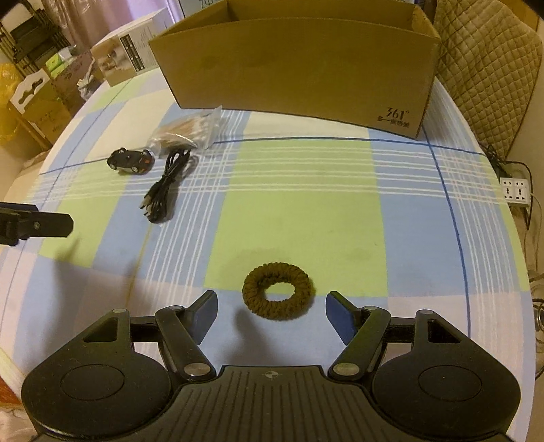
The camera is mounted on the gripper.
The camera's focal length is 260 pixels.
Would turning the camera to the left make the car drift toward the edge of the frame?
Answer: no
For someone standing behind the camera and looking the same way, is the car to their right or left?
Answer: left
If you crop this photo a little at a time from the top edge, which of the brown hair scrunchie or the car gets cut off first?
Answer: the car
